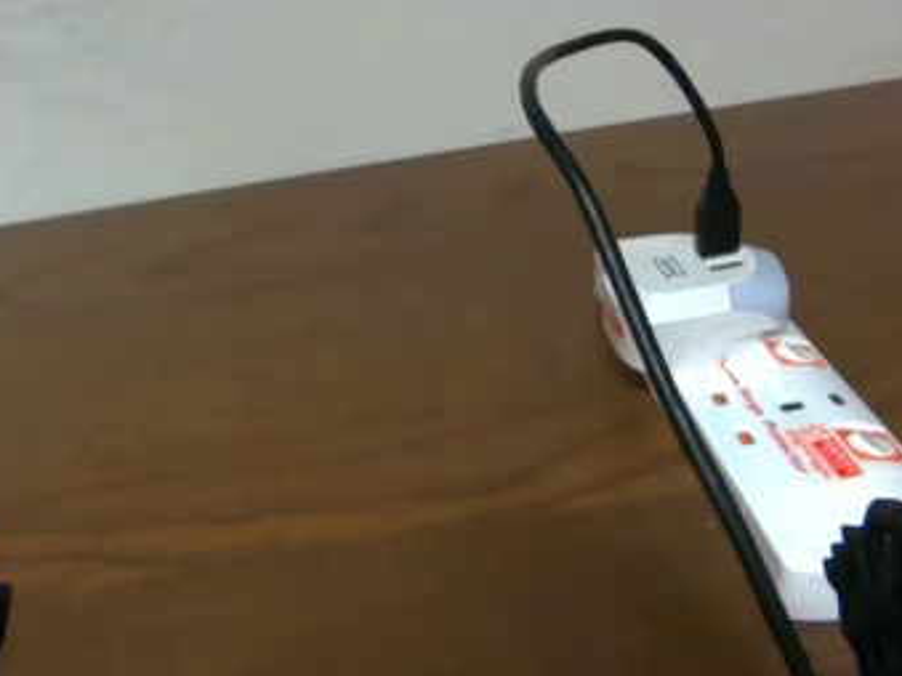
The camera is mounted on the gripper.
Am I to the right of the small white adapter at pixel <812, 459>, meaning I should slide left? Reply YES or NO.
NO
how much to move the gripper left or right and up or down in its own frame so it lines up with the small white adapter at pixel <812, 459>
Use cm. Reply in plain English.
To center the small white adapter at pixel <812, 459> on the tool axis, the gripper moves 14.0 cm to the right and 10.4 cm down.
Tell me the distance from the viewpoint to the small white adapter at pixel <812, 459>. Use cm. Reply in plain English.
The camera is 28.9 cm from the small white adapter at pixel <812, 459>.
